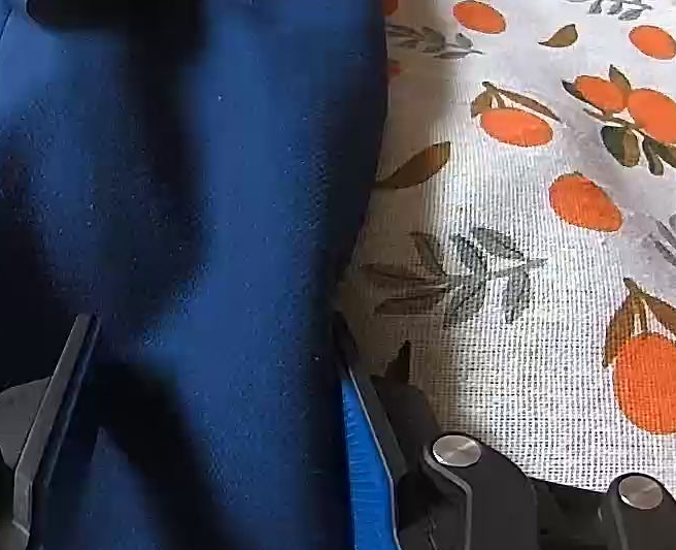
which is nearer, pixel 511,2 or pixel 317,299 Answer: That would be pixel 317,299.
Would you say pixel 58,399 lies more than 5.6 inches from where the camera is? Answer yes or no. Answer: No.
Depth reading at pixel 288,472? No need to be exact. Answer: It's roughly 4 inches from the lens.
